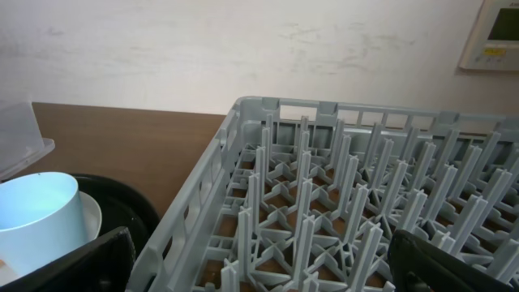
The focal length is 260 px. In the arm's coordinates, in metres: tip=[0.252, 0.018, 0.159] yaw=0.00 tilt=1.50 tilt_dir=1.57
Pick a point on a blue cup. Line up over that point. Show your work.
Blue cup: at (42, 222)
Going straight down, the gripper lands: below the image
Error right in the image ≈ -0.171 m
Error up in the image ≈ 0.087 m
Image right, in the arm's axes = (cos(yaw), sin(yaw)) = (cos(0.00), sin(0.00)) = (1.000, 0.000)
Image up, in the arm's axes = (-sin(yaw), cos(yaw)) = (0.000, 1.000)
Move = error right × image right + error up × image up = -0.171 × (1.000, 0.000) + 0.087 × (0.000, 1.000) = (-0.171, 0.087) m
Goal = tip + move = (0.252, 0.018) + (-0.171, 0.087) = (0.081, 0.105) m
Length of the move = √((-0.171)² + 0.087²) = 0.192 m
Lined up before moving (within 0.02 m)? 0.192 ≥ 0.02, so no
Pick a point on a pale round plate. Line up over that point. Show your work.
Pale round plate: at (92, 215)
Going straight down, the gripper lands: below the image
Error right in the image ≈ -0.192 m
Error up in the image ≈ 0.164 m
Image right, in the arm's axes = (cos(yaw), sin(yaw)) = (cos(0.00), sin(0.00)) = (1.000, 0.000)
Image up, in the arm's axes = (-sin(yaw), cos(yaw)) = (0.000, 1.000)
Move = error right × image right + error up × image up = -0.192 × (1.000, 0.000) + 0.164 × (0.000, 1.000) = (-0.192, 0.164) m
Goal = tip + move = (0.252, 0.018) + (-0.192, 0.164) = (0.060, 0.182) m
Length of the move = √((-0.192)² + 0.164²) = 0.253 m
Lined up before moving (within 0.02 m)? 0.253 ≥ 0.02, so no
